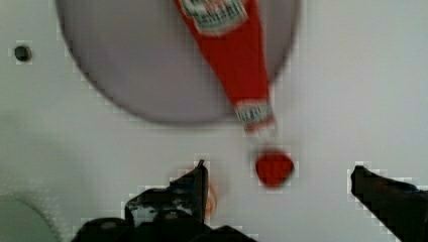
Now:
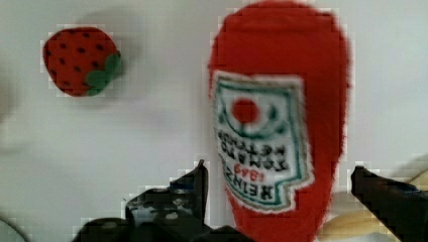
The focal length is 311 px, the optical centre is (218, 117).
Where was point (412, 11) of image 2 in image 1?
out of view
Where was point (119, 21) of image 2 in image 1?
out of view
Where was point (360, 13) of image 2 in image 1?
out of view
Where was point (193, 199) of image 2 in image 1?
on the gripper
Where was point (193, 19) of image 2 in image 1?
out of view
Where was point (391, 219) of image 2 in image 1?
on the gripper
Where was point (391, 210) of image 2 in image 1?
on the gripper
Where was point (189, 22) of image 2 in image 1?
out of view
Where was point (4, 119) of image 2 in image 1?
out of view
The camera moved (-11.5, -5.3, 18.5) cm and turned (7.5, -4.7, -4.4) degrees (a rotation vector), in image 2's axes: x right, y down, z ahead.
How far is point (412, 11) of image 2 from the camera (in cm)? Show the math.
Match in image 1: out of view, so can't triangulate
Depth by eye ≈ 19.1 cm
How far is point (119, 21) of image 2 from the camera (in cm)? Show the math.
Match in image 1: out of view, so can't triangulate
Depth by eye ≈ 20.6 cm
